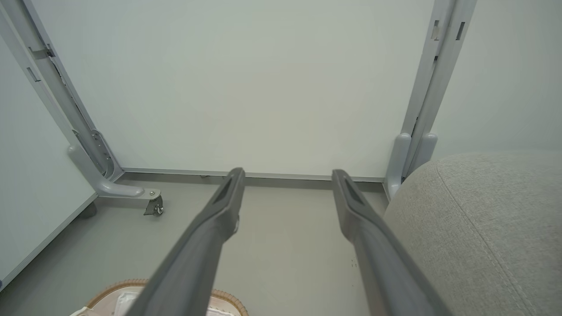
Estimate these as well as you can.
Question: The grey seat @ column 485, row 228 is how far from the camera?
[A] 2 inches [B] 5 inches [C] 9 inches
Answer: C

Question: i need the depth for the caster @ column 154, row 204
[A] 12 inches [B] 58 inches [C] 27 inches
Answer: C

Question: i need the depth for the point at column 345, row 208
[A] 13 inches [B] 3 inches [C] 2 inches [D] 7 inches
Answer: B

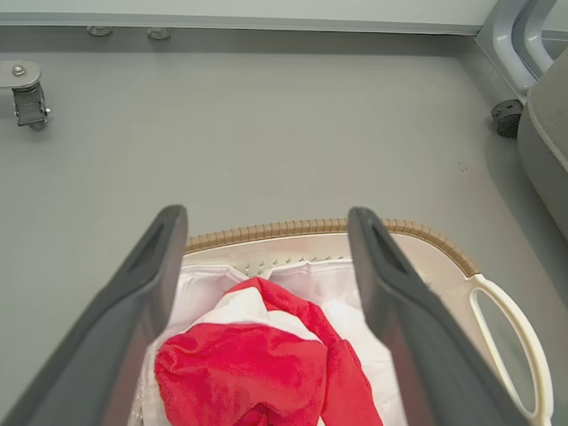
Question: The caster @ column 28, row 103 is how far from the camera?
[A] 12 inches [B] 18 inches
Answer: B

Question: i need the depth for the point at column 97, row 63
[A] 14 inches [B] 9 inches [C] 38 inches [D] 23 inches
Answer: D

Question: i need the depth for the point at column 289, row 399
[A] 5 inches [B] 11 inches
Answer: B

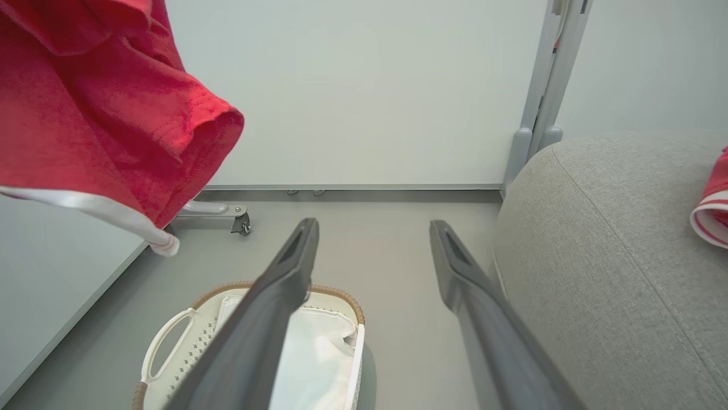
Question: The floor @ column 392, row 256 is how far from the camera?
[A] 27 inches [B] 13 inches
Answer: A

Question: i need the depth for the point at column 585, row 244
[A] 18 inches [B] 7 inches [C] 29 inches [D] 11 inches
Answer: D

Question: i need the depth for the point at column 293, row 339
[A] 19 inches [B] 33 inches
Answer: A

